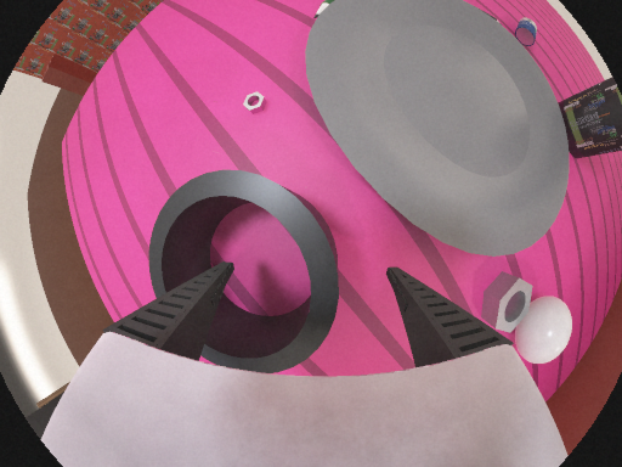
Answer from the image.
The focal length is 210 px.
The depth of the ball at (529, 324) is 8.7 cm.
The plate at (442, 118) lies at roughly 10.5 cm from the camera.
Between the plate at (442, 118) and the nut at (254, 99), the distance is 12.5 cm.
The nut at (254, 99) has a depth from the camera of 11.9 cm.
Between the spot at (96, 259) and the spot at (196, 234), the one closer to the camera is the spot at (196, 234).
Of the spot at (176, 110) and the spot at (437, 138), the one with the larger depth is the spot at (176, 110).
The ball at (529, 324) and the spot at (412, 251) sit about 12.1 cm from each other.
